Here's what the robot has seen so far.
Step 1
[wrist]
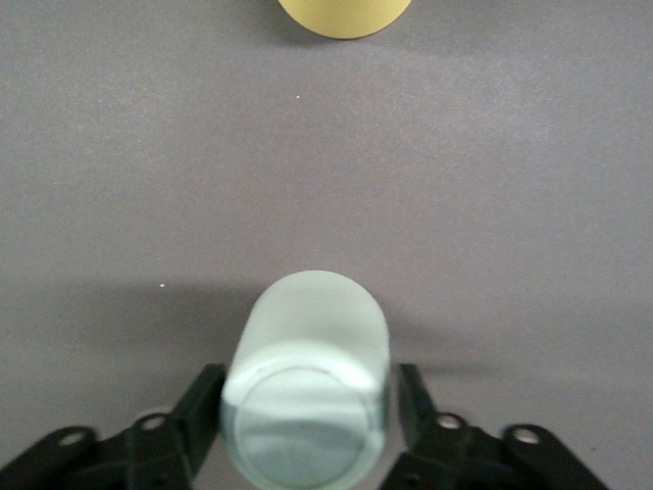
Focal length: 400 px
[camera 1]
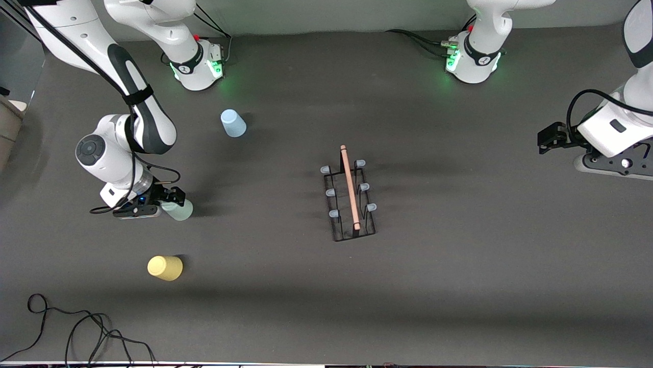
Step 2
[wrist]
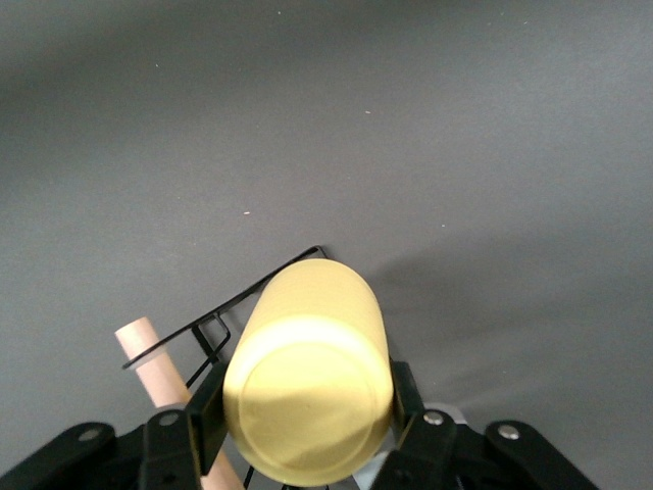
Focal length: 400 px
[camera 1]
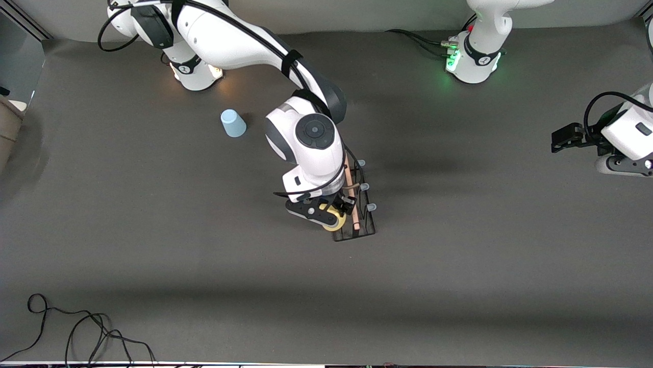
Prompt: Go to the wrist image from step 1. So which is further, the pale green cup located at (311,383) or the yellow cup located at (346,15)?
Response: The yellow cup.

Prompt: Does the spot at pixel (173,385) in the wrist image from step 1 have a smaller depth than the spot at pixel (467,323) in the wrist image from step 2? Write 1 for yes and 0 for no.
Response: 1

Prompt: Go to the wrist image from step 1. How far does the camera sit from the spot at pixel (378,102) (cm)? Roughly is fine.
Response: 20 cm.

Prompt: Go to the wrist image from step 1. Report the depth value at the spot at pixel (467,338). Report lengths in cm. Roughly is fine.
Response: 21 cm.

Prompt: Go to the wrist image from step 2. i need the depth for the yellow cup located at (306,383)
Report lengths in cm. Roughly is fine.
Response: 14 cm.

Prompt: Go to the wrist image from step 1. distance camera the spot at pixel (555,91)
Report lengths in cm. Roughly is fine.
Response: 20 cm.

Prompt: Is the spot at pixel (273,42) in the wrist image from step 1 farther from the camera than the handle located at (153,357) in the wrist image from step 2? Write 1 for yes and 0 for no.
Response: 1

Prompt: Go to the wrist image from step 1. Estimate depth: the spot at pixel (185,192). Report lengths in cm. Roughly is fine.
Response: 21 cm.

